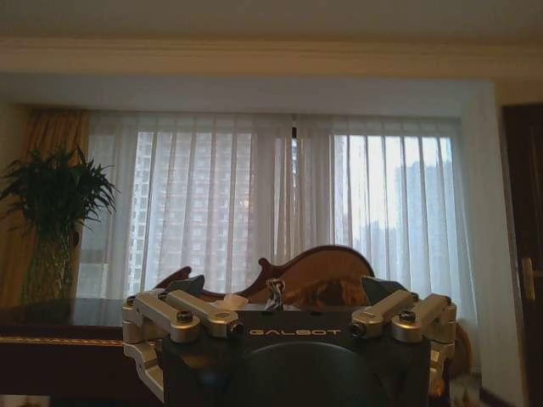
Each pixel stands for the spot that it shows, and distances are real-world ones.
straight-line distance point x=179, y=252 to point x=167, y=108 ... 1.30 metres
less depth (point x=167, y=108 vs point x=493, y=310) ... point x=493, y=310
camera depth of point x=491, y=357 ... 2.28 metres
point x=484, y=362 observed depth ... 2.37 metres
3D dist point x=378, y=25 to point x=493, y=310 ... 2.07 metres
